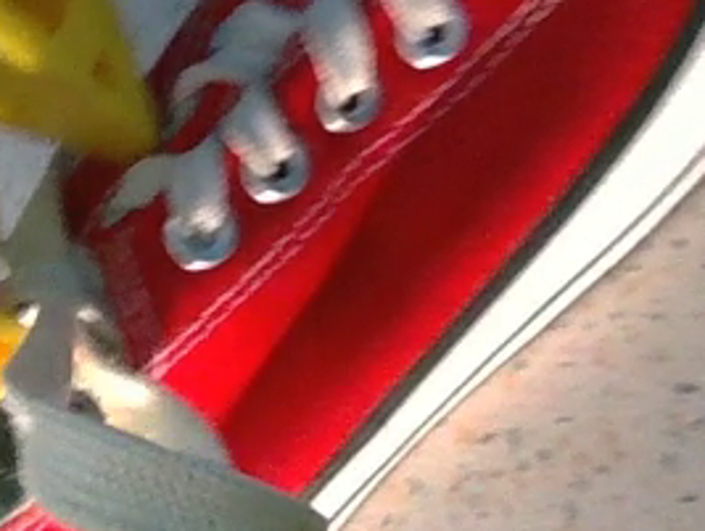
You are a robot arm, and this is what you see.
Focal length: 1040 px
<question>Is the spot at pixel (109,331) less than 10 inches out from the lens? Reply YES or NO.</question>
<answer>YES.</answer>
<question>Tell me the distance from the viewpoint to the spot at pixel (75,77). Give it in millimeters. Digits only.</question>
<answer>141</answer>
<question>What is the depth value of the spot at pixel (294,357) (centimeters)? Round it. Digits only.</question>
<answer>16</answer>
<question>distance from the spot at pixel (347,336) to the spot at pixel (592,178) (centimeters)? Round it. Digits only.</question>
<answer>4</answer>
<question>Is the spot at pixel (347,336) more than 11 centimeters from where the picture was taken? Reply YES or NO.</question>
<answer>YES.</answer>
